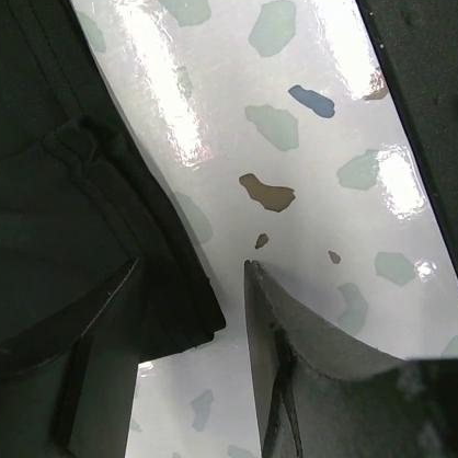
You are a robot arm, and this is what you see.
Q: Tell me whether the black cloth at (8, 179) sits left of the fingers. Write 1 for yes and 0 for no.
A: 1
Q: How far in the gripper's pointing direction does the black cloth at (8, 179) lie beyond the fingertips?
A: 1.2 inches
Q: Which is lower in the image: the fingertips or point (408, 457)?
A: point (408, 457)
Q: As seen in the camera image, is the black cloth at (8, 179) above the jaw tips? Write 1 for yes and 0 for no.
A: 1
